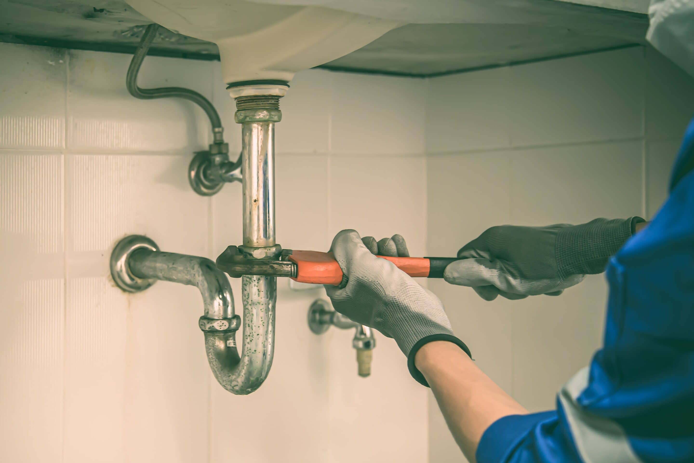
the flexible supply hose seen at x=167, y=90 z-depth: 0.935 m
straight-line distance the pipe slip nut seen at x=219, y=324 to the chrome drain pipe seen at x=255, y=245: 0.099 m
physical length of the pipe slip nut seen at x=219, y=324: 0.043 m
